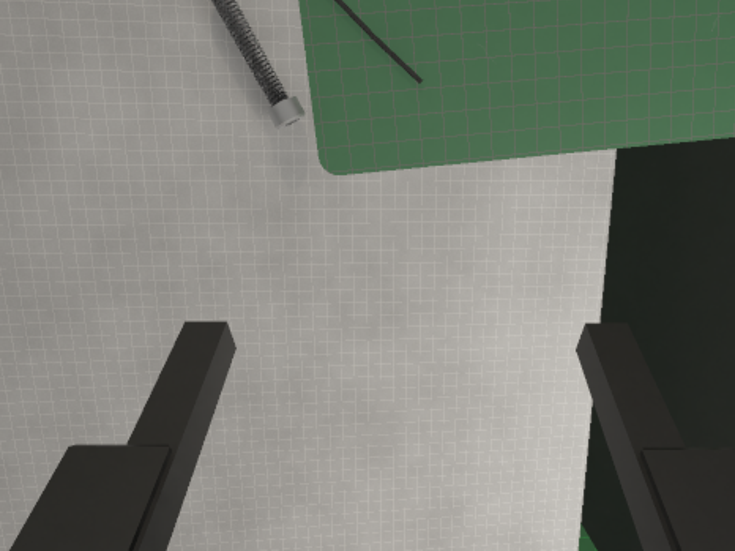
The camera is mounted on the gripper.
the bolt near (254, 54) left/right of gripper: left
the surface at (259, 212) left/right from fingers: left 9 cm
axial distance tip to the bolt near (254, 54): 17 cm
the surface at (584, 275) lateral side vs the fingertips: right
